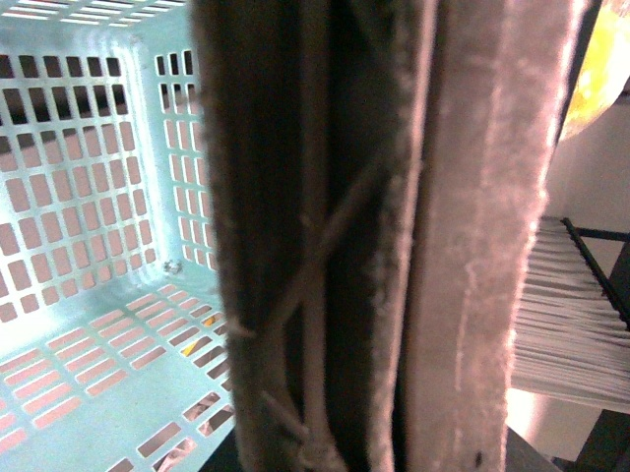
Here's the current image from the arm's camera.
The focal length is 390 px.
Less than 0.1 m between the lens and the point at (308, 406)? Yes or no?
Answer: yes
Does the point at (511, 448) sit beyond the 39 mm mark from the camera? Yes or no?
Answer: yes
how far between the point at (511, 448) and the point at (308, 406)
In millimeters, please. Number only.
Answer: 32
